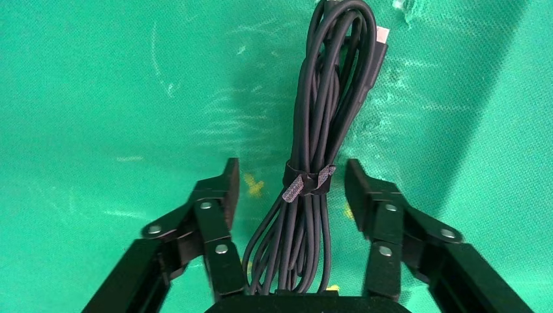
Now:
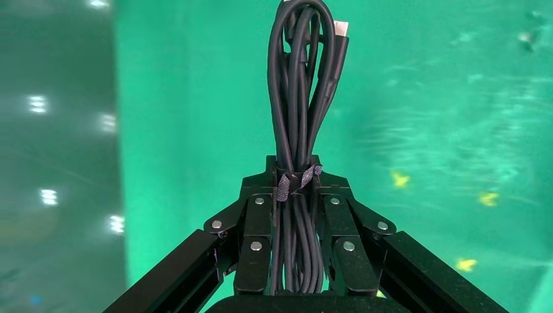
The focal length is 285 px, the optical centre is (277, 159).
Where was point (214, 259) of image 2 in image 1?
on the gripper
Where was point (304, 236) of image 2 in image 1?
moved
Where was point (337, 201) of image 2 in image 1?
on the gripper
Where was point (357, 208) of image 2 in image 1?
on the gripper
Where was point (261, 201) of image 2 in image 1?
on the gripper
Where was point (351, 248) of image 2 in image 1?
on the gripper
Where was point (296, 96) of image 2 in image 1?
moved
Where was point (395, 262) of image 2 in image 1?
on the gripper
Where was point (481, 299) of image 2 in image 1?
on the gripper
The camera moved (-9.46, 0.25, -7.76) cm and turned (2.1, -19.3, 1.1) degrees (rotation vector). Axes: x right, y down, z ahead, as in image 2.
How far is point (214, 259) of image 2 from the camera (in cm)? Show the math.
Same point in image 1: it moves with the camera, so can't triangulate
Depth ≈ 10.1 cm
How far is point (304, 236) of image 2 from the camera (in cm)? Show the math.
Same point in image 1: it moved, so can't triangulate
Depth ≈ 14.1 cm
